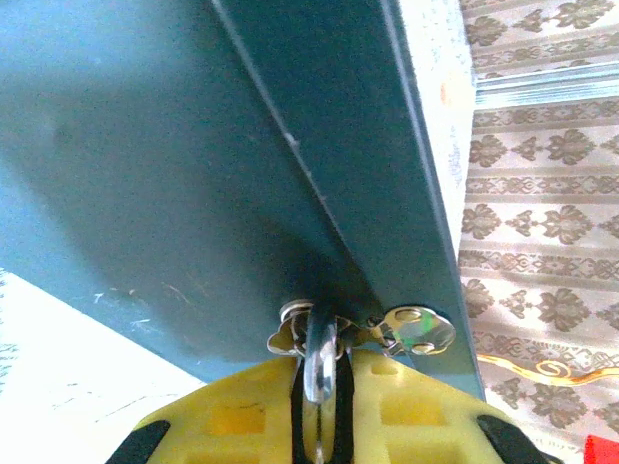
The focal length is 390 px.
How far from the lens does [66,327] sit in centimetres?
12.3

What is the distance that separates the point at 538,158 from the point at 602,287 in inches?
9.56

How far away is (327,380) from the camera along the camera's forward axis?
62 mm

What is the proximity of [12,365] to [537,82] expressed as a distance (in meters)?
0.833

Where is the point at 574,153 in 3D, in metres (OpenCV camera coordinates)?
(0.459, -0.136, 0.660)

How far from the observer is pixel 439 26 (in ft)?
1.581

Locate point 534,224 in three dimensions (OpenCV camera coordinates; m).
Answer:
(0.388, -0.013, 0.661)

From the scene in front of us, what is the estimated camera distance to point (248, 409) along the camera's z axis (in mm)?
71

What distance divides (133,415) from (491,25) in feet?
2.345

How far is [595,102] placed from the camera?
665 millimetres

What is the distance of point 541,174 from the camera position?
0.678m

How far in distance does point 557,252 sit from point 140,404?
679mm

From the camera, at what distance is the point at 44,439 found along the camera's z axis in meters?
0.119

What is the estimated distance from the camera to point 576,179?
0.648m

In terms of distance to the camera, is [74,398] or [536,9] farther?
[536,9]

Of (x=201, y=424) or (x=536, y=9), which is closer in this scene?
(x=201, y=424)

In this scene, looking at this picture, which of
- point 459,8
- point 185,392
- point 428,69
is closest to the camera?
point 185,392

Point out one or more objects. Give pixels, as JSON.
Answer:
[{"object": "tin", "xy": [142, 141]}, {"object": "padlock", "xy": [320, 382]}]
